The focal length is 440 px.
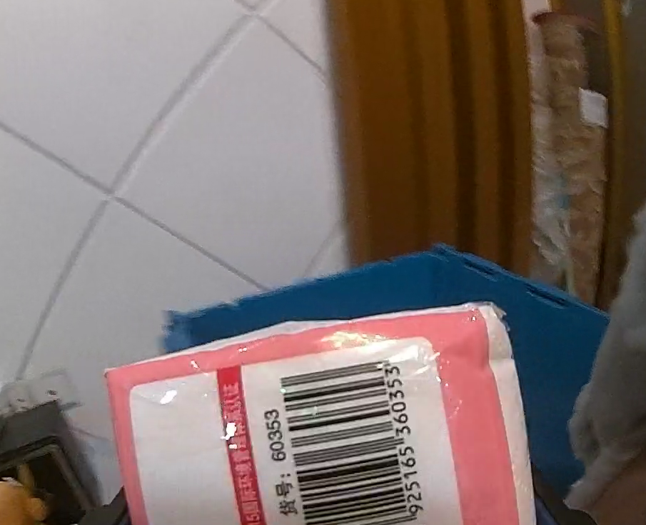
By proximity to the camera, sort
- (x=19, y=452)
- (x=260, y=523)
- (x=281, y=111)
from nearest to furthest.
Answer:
(x=260, y=523), (x=19, y=452), (x=281, y=111)

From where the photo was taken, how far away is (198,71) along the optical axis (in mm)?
663

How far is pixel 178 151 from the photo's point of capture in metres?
0.681

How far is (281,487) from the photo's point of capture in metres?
0.072

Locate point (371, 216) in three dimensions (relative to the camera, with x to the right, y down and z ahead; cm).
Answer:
(8.7, -8.4, 79.1)

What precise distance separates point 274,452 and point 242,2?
777mm

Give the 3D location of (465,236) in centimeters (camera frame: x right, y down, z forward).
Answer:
(27.8, -5.6, 83.4)

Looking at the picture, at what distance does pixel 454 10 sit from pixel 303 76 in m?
0.311

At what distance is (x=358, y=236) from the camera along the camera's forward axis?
823 millimetres

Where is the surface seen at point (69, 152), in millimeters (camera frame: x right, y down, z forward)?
(-401, -192, 603)

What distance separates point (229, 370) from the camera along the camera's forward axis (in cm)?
7.9

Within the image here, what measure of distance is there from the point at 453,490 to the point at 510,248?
89.7 cm

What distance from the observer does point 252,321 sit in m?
0.511

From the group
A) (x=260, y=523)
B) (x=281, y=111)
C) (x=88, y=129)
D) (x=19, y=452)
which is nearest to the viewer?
(x=260, y=523)

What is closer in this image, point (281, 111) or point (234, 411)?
point (234, 411)

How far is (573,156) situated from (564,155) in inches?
1.00

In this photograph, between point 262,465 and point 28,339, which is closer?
point 262,465

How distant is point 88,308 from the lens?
2.169 feet

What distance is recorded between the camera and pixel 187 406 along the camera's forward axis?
77 mm

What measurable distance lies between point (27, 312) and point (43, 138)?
0.287 metres

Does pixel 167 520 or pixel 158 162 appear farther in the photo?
pixel 158 162

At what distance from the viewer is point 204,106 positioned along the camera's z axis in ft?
2.235

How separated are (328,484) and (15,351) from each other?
76.4cm
